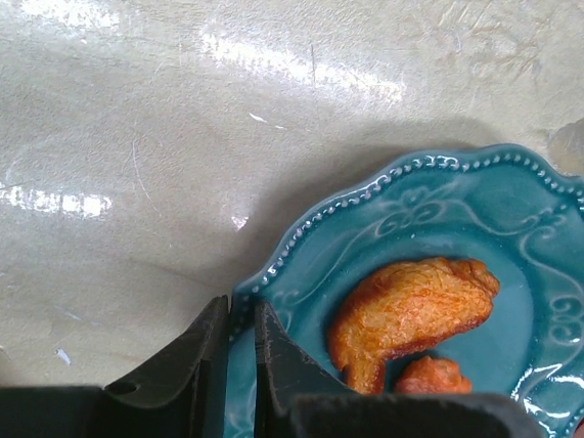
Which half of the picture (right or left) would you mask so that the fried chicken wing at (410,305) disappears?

Right.

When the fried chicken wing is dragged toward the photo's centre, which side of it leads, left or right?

Left.

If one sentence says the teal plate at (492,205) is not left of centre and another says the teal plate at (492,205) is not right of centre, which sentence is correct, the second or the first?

The first.

